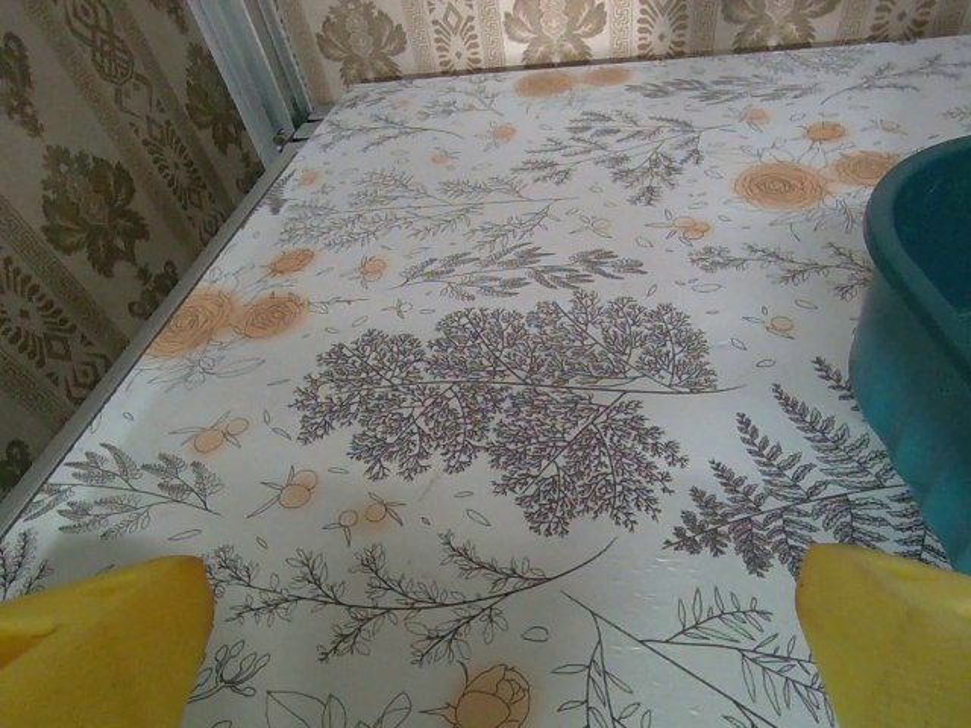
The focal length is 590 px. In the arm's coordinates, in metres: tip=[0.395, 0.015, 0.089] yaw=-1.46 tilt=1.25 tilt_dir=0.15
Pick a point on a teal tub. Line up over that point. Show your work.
Teal tub: pixel (921, 325)
Where the gripper would land: (541, 712)
Error right in the picture ≈ 0.093 m
Error up in the picture ≈ 0.054 m
Picture right, in the arm's axes = (cos(yaw), sin(yaw)) = (cos(-1.46), sin(-1.46)) = (0.111, -0.994)
Picture up, in the arm's axes = (-sin(yaw), cos(yaw)) = (0.994, 0.111)
Move = error right × picture right + error up × picture up = 0.093 × (0.111, -0.994) + 0.054 × (0.994, 0.111) = (0.064, -0.086) m
New position = tip + move = (0.395, 0.015) + (0.064, -0.086) = (0.459, -0.071) m
Distance to move = √(0.064² + (-0.086)²) = 0.107 m
Lined up before the move (within 0.02 m)? 0.107 ≥ 0.02, so no
